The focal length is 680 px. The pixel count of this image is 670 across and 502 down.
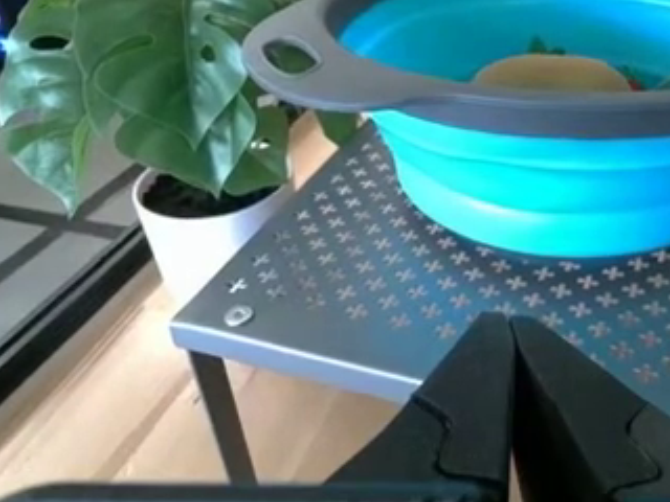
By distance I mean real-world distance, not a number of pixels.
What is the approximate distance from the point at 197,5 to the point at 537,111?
0.19 m

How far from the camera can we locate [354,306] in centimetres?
23.1

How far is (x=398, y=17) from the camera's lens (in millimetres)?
302

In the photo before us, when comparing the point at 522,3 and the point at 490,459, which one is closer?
the point at 490,459

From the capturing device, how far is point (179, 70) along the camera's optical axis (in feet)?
0.99

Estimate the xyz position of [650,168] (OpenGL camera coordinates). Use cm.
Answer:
(9.2, 2.4, -18.6)

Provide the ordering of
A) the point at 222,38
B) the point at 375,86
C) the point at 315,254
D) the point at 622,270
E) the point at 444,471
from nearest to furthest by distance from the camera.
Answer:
the point at 444,471 < the point at 375,86 < the point at 622,270 < the point at 315,254 < the point at 222,38

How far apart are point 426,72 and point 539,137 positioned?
0.466 ft

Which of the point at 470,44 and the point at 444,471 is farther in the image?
the point at 470,44

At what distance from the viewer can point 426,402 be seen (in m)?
0.07

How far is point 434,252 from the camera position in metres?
0.25

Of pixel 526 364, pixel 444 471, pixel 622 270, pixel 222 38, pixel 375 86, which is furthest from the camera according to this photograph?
pixel 222 38

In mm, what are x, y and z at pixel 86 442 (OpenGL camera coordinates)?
(-128, -100, -381)

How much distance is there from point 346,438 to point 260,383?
2.59 inches

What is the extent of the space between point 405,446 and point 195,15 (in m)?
0.27

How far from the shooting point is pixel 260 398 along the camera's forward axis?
1.275ft

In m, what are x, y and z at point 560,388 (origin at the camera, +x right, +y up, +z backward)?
(0.026, -0.016, -0.076)

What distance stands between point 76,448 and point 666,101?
338 mm

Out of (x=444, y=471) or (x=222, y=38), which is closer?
(x=444, y=471)

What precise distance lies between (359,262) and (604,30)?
170mm

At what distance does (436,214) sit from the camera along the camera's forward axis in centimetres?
24.3

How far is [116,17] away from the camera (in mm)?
300

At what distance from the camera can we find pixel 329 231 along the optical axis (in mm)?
268
